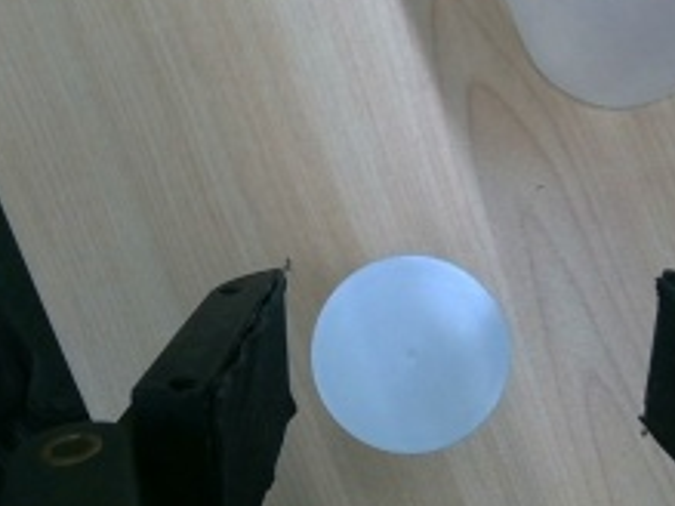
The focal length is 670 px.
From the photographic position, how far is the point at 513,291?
18.5cm

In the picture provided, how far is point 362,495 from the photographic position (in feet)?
0.616

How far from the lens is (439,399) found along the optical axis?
0.134 m

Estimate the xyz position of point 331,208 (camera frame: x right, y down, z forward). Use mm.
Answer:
(-1, -12, 189)

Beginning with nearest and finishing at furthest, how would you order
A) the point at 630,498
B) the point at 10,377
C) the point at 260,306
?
1. the point at 260,306
2. the point at 630,498
3. the point at 10,377

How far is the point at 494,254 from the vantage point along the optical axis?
0.186 meters

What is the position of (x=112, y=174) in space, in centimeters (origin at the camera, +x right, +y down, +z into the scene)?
(-6.1, -2.2, 19.4)

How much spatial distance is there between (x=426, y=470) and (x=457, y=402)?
0.062m

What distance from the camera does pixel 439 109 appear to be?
0.188m

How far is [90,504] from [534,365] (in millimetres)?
145

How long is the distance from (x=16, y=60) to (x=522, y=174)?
14.3 cm

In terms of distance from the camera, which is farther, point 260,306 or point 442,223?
point 442,223

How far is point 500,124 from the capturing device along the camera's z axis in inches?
7.34

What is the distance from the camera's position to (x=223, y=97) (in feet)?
0.630

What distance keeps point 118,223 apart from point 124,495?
13.8 cm

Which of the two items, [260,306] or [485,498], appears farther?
[485,498]

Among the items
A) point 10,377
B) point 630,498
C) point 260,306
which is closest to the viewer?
point 260,306

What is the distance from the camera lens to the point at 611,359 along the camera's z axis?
183 millimetres

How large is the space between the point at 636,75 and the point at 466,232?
0.196 ft

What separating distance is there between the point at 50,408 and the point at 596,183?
0.799 feet

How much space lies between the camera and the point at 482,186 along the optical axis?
0.612 ft

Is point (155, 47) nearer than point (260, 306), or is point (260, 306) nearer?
point (260, 306)

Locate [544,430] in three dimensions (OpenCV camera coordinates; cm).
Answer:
(5.9, 5.1, 18.4)
